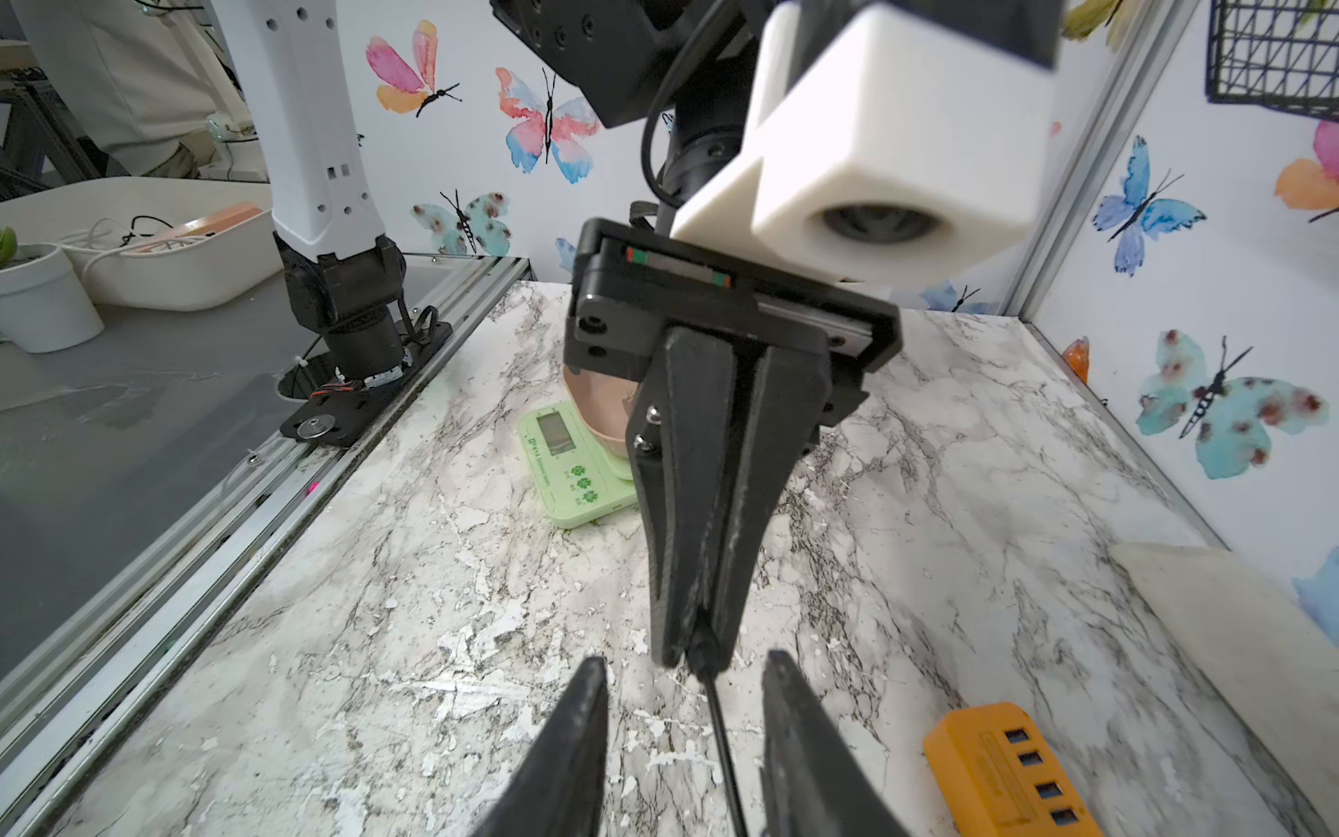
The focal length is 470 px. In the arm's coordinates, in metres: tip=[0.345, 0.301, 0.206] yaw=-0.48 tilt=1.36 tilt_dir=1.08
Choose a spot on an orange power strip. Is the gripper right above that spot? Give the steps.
Orange power strip: at (1011, 794)
Going straight down, the gripper lands: below the image
Error right in the image ≈ 0.167 m
Error up in the image ≈ 0.027 m
Image right, in the arm's axes = (cos(yaw), sin(yaw)) = (cos(-0.48), sin(-0.48)) = (0.887, -0.462)
Image up, in the arm's axes = (-sin(yaw), cos(yaw)) = (0.462, 0.887)
Move = error right · image right + error up · image up = 0.167 · (0.887, -0.462) + 0.027 · (0.462, 0.887) = (0.161, -0.053) m
New position = tip + move = (0.345, 0.301) + (0.161, -0.053) = (0.506, 0.248) m
Distance to move = √(0.161² + (-0.053)²) = 0.169 m
Lined up (within 0.02 m)? 0.169 ≥ 0.02, so no
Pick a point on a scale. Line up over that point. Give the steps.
Scale: at (583, 478)
Going straight down, the gripper lands: below the image
Error right in the image ≈ -0.065 m
Error up in the image ≈ 0.221 m
Image right, in the arm's axes = (cos(yaw), sin(yaw)) = (cos(-0.48), sin(-0.48)) = (0.887, -0.462)
Image up, in the arm's axes = (-sin(yaw), cos(yaw)) = (0.462, 0.887)
Move = error right · image right + error up · image up = -0.065 · (0.887, -0.462) + 0.221 · (0.462, 0.887) = (0.044, 0.226) m
New position = tip + move = (0.345, 0.301) + (0.044, 0.226) = (0.389, 0.527) m
Distance to move = √(0.044² + 0.226²) = 0.230 m
Lined up before the move (within 0.02 m)? 0.230 ≥ 0.02, so no
